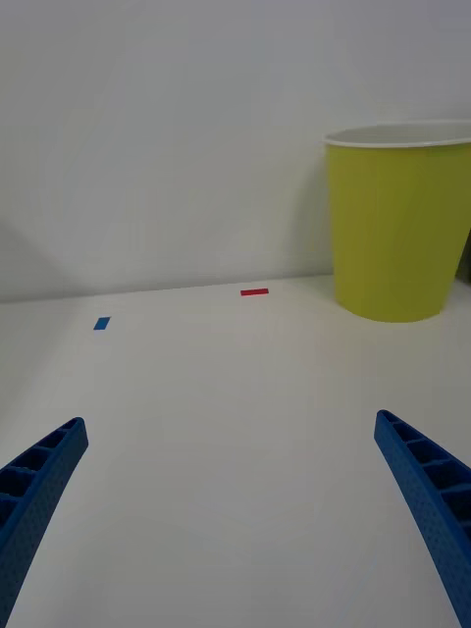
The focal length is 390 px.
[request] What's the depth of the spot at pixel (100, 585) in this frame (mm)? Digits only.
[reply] 272
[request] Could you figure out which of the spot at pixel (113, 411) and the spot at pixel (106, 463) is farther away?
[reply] spot at pixel (113, 411)
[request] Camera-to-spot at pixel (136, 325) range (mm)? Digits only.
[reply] 581
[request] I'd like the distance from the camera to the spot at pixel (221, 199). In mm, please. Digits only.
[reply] 602
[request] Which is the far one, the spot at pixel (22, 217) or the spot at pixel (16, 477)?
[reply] spot at pixel (22, 217)
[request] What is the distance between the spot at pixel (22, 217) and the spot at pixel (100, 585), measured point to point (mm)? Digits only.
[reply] 548
